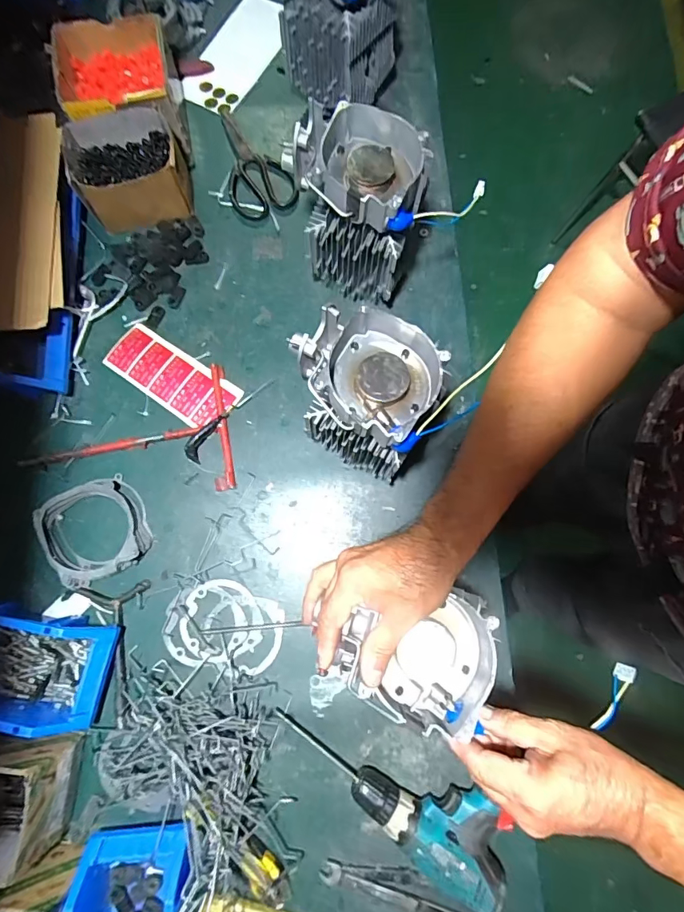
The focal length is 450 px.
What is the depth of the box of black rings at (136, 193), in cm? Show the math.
Edge pixels: (116, 110), (142, 229)
Real size parallel to the image plane: about 17.4 cm
Size in the image = sqrt((142 - 116)^2 + (229 - 110)^2) = 122 px
Distance = focal length * real size / size in the image = 450 * 17.4 / 122 = 64.2 cm
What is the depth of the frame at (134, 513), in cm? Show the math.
Edge pixels: (45, 557), (144, 506)
Real size parallel to the image plane: about 14.4 cm
Size in the image = sqrt((144 - 45)^2 + (557 - 506)^2) = 111 px
Distance = focal length * real size / size in the image = 450 * 14.4 / 111 = 58.4 cm
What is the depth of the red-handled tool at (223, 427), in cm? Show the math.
Edge pixels: (220, 366), (226, 491)
Real size parallel to the image plane: about 17.2 cm
Size in the image = sqrt((226 - 220)^2 + (491 - 366)^2) = 125 px
Distance = focal length * real size / size in the image = 450 * 17.2 / 125 = 61.9 cm
